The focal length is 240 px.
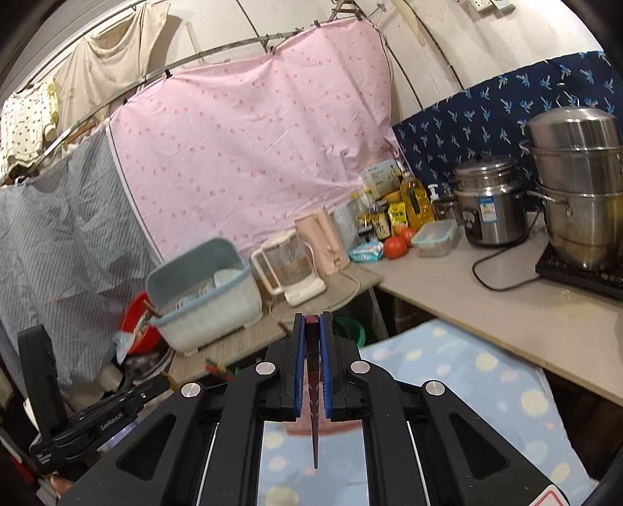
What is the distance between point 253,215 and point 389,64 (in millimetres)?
1062

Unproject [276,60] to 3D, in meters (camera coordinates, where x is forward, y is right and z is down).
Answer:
(0.874, -0.184, -0.998)

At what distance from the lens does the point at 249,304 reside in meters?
0.761

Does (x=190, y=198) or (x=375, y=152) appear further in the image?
(x=375, y=152)

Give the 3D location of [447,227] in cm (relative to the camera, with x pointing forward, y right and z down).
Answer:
(74.4, 46.7, -12.0)

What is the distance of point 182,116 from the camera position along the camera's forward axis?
771 millimetres

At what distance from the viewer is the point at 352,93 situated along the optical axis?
934 millimetres

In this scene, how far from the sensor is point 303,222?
2.843 ft

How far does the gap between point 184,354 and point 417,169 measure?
135.2 centimetres

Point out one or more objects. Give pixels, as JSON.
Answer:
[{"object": "dark red chopstick", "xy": [314, 420]}]

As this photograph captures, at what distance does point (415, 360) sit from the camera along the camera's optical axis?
45.0 cm

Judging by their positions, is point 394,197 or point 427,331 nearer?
point 427,331

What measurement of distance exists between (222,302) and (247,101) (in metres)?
0.849

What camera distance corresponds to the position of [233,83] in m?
0.815

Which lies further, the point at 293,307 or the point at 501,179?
the point at 293,307

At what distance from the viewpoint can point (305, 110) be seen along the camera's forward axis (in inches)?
38.46

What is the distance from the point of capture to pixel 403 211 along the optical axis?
3.134 ft

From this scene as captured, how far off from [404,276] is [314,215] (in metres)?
0.373
